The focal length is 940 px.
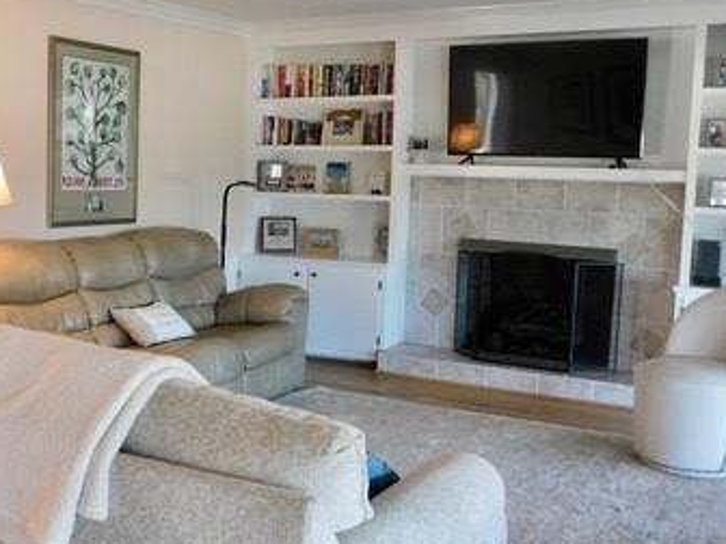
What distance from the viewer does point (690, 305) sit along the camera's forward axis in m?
5.01

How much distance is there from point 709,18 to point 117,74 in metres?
3.46

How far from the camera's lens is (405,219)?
21.6ft

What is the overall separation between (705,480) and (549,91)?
104 inches

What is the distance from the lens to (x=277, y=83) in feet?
22.7

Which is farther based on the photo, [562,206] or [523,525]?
[562,206]

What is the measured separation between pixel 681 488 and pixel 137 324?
274 centimetres

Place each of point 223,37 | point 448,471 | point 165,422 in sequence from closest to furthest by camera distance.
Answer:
point 165,422
point 448,471
point 223,37

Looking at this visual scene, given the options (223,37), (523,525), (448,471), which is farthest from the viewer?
(223,37)

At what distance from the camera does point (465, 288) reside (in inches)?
254

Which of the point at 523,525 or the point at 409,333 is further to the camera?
the point at 409,333

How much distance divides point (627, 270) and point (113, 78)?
11.2 ft

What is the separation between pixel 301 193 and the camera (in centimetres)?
684

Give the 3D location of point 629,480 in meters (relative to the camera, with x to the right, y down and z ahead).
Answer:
(1.20, 0.95, 4.41)

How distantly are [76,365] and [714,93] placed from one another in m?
4.66

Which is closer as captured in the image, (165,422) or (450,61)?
(165,422)

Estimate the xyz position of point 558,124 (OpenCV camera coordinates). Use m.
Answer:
(1.21, -0.93, 6.04)

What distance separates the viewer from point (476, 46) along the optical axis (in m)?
6.20

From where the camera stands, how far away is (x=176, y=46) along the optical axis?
241 inches

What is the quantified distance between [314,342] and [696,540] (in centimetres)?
346

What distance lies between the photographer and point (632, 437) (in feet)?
16.7

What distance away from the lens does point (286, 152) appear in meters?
7.07

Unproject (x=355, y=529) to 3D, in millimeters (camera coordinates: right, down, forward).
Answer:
(-18, 536, 1947)
